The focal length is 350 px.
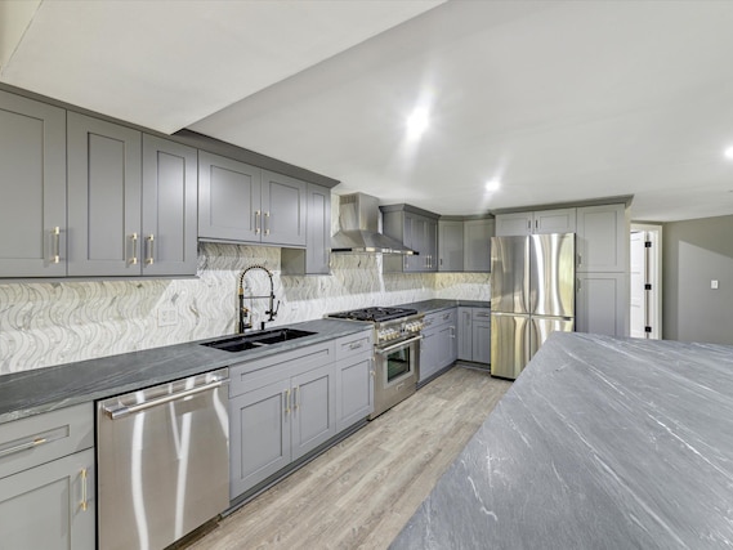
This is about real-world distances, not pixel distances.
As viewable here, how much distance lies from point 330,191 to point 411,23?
222 cm

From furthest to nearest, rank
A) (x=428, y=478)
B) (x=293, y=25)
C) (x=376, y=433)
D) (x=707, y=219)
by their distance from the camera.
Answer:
(x=707, y=219) → (x=376, y=433) → (x=428, y=478) → (x=293, y=25)

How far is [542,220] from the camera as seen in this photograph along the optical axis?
452cm

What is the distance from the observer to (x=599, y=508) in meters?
0.73

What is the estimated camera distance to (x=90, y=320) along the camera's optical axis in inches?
78.3

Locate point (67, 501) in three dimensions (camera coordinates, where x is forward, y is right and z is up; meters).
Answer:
(1.44, -1.26, -0.96)

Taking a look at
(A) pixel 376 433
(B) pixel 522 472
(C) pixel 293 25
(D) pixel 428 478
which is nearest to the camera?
(B) pixel 522 472

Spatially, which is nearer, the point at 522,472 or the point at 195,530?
the point at 522,472

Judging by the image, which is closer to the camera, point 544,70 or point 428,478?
point 544,70

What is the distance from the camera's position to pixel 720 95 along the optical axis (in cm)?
173

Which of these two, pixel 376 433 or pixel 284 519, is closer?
pixel 284 519

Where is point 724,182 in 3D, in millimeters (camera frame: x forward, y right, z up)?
(3407, 3430, 891)

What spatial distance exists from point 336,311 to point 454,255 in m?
2.38

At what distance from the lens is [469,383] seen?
461 cm

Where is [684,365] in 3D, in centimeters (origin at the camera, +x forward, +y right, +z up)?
(180, 161, -46)

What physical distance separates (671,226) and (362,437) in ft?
20.9

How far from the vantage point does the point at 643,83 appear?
1.62 m

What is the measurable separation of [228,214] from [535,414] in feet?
7.12

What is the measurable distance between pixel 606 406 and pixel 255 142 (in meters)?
2.36

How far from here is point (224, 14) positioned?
1.06 m

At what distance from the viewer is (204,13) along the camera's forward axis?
41.2 inches

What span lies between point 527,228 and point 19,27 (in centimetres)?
480

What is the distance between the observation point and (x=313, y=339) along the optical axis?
8.66 ft
